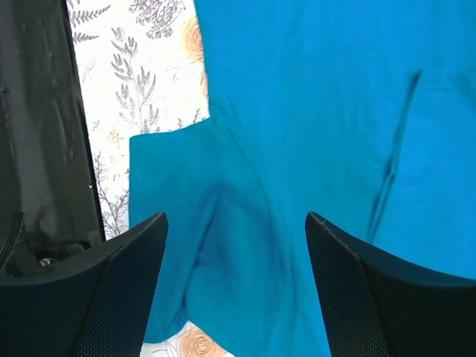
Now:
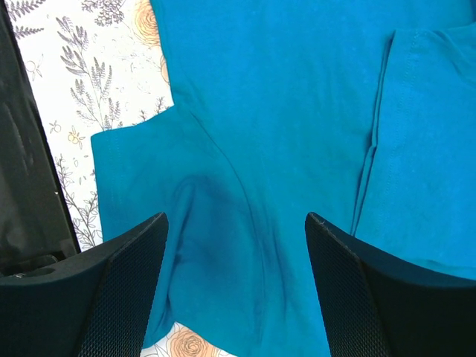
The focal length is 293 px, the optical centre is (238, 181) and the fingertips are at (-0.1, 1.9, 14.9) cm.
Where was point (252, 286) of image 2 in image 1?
[265, 293]
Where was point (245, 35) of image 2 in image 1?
[281, 59]
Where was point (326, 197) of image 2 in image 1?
[342, 216]
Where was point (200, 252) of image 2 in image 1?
[219, 256]
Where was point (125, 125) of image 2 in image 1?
[162, 130]
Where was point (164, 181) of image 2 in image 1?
[193, 186]
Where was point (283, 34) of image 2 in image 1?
[316, 62]
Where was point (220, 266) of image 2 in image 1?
[236, 271]
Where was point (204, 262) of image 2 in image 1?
[222, 266]
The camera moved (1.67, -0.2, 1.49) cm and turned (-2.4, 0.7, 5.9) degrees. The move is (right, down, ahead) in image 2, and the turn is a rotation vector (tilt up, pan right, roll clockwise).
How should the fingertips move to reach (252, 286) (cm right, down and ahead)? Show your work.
Same point in image 1: (265, 293)
Lens distortion: small
Without the rotation = (265, 293) rotated by (2.4, -0.7, -5.9) degrees = (272, 276)
Disparity in x = 272 - 252 = 20 px
Pixels from centre = 272 - 238 = 34 px
Depth = (focal length × move right - pixels from centre × move ahead) / disparity = (293 × 1.67 - 34 × 1.49) / 20 = (489.31 - 50.66) / 20 = 438.65 / 20 = 21.9 cm
Right of the camera = (x - centre x) × depth / focal length = (252 - 238) × 21.9 / 293 = 1.0 cm
Down from the camera = (y - centre y) × depth / focal length = (286 - 181) × 21.9 / 293 = 7.8 cm
From the fingertips = (right, down, depth) - fingertips = (1.0, 7.8, 21.9) - (-0.1, 1.9, 14.9) = (1.1, 5.9, 7.0) cm
Between the fingers? no
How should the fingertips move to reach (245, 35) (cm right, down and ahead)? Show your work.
Same point in image 1: (281, 59)
Lens distortion: small
Without the rotation = (281, 59) rotated by (2.4, -0.7, -5.9) degrees = (265, 41)
Disparity in x = 265 - 245 = 20 px
Pixels from centre = 265 - 238 = 27 px
Depth = (focal length × move right - pixels from centre × move ahead) / disparity = (293 × 1.67 - 27 × 1.49) / 20 = (489.31 - 40.23) / 20 = 449.08 / 20 = 22.5 cm
Right of the camera ≈ 0.6 cm
Down from the camera ≈ -11.4 cm
From the fingertips = (right, down, depth) - fingertips = (0.6, -11.4, 22.5) - (-0.1, 1.9, 14.9) = (0.7, -13.3, 7.6) cm
Between the fingers? no
